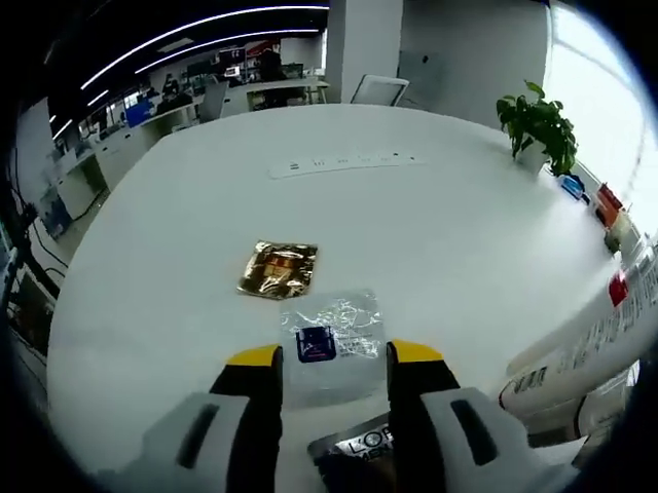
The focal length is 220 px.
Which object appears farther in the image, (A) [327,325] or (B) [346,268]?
(B) [346,268]

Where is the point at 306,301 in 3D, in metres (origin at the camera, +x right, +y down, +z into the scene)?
(-0.017, 0.035, 0.134)

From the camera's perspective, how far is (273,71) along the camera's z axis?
97.71 inches

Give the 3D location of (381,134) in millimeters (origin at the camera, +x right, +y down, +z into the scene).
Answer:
(122, -281, 486)

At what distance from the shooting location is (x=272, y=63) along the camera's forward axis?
2.67 metres

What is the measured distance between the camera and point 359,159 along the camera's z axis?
364mm

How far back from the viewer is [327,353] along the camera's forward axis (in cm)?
11.1

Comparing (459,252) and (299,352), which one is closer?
(299,352)

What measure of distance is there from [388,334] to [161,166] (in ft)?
1.88

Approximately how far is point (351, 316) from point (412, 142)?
48.7 centimetres

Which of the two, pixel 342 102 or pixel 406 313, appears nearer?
pixel 406 313

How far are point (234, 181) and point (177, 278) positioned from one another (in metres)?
0.19

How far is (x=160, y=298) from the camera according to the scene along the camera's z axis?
0.16 meters

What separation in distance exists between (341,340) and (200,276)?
6.11 inches

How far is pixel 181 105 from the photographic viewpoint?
1404 mm

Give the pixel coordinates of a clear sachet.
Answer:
(331,334)

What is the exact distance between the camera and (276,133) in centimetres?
47.2

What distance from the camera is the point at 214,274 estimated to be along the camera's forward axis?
189 mm
